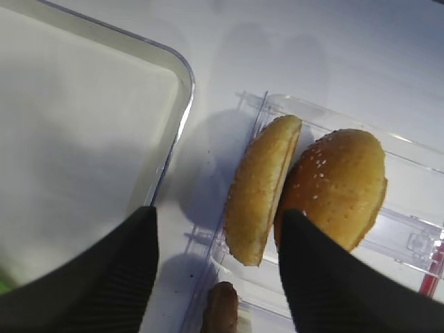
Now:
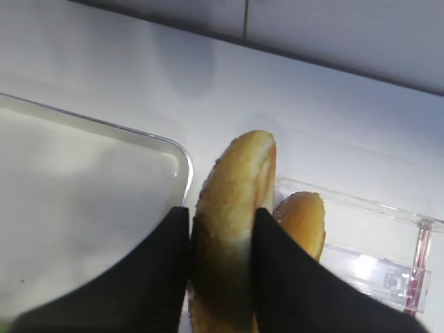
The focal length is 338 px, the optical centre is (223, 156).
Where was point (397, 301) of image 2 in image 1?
[420, 265]
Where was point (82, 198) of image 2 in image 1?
[61, 113]
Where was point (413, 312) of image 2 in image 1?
[436, 279]
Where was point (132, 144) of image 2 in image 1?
[124, 53]
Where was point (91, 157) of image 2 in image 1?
[74, 65]
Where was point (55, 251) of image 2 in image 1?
[26, 172]
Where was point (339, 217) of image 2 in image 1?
hidden
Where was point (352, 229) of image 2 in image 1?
hidden
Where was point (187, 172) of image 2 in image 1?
[189, 94]
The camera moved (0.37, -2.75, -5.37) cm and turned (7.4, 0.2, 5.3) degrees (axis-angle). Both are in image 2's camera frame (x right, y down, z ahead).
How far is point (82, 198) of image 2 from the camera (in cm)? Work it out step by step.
Match in image 1: (61, 113)
Lens distortion: small
Without the rotation = (61, 113) rotated by (-7.4, -0.2, -5.3) degrees = (59, 172)
Disparity in y = 172 - 198 = -26 px
Pixels from centre = 172 - 156 = 16 px
Depth = (focal length × move down - pixels from centre × move ahead) / disparity = (338 × (-2.75) - 16 × (-5.37)) / (-26) = (-929.5 - (-85.92)) / (-26) = -843.58 / (-26) = 32.4 cm
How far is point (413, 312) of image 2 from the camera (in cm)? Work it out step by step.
Match in image 1: (436, 279)
Lens distortion: small
Without the rotation = (436, 279) rotated by (-7.4, -0.2, -5.3) degrees = (459, 309)
Disparity in x = 459 - 413 = 46 px
Pixels from centre = 459 - 223 = 236 px
Depth = (focal length × move right - pixels from centre × move ahead) / disparity = (338 × 0.37 - 236 × (-5.37)) / 46 = (125.06 - (-1267.32)) / 46 = 1392.38 / 46 = 30.3 cm
